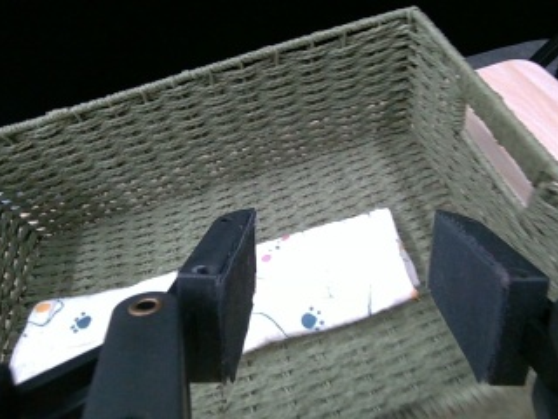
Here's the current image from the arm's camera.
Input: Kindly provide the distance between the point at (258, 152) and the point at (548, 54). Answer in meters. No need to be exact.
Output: 1.14 meters.
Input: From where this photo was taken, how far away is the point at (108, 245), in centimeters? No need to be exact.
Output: 36 centimeters.
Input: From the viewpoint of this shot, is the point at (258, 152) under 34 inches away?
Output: Yes.
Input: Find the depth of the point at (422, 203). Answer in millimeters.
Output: 310 millimeters.
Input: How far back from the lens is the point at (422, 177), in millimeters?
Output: 327 millimeters.
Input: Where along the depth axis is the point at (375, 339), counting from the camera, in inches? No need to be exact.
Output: 10 inches.
